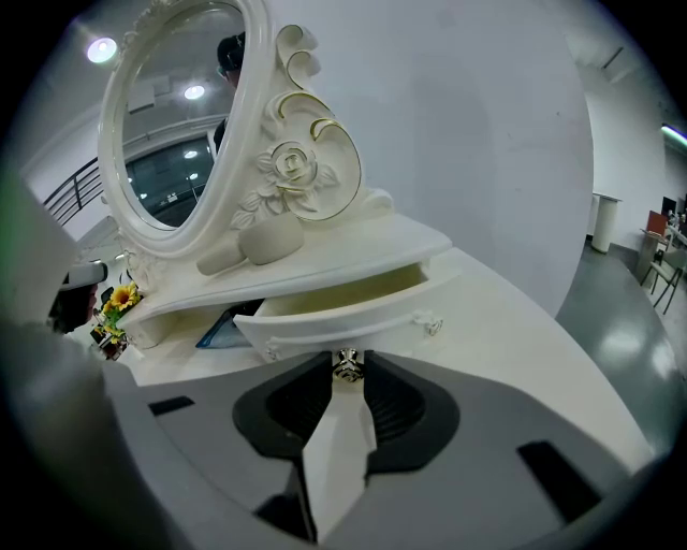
the point at 275,273 distance to camera	13.7 centimeters.
the point at 419,230 distance to camera	14.5 centimeters.
the point at 259,167 distance to camera	18.6 centimeters.
the point at 335,285 distance to camera	11.4 centimeters.
the point at 444,265 distance to camera	23.4 centimeters.
